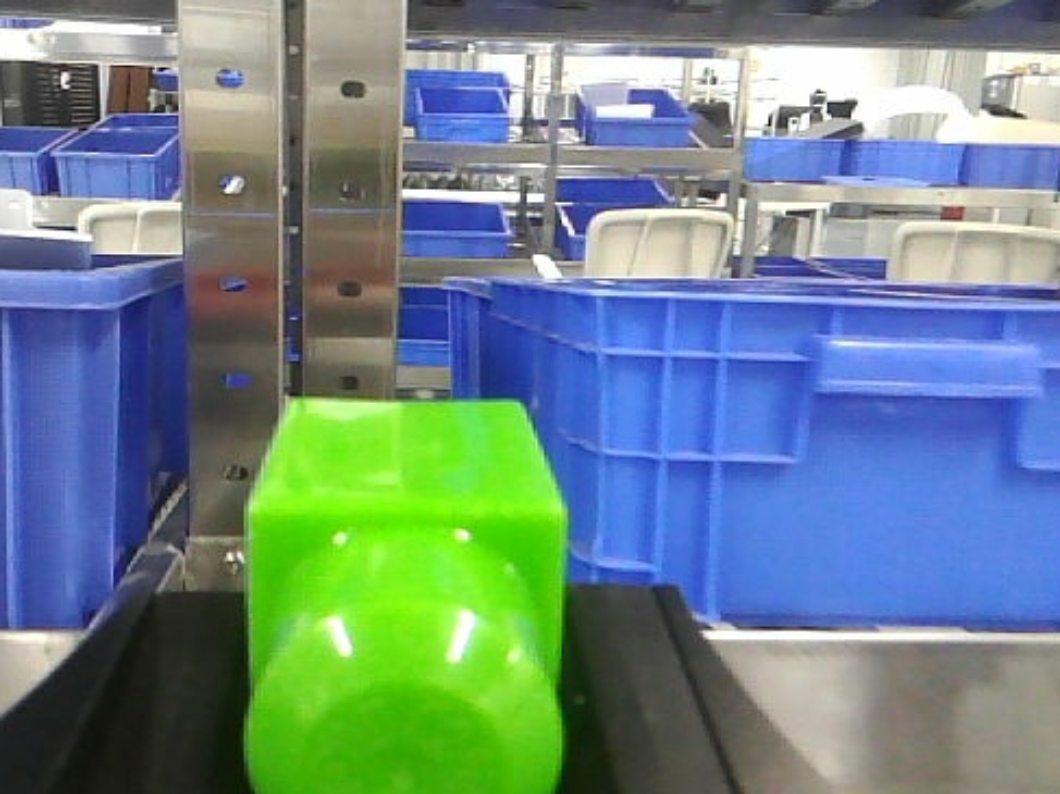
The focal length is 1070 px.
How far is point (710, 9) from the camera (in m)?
1.205
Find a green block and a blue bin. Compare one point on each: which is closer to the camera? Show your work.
Green block: pixel (403, 531), depth ~ 9.7 cm
Blue bin: pixel (802, 444), depth ~ 48.0 cm
Compare the depths: 9.7 < 48.0
Closer: green block
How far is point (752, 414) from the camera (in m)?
0.479
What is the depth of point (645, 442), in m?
0.487
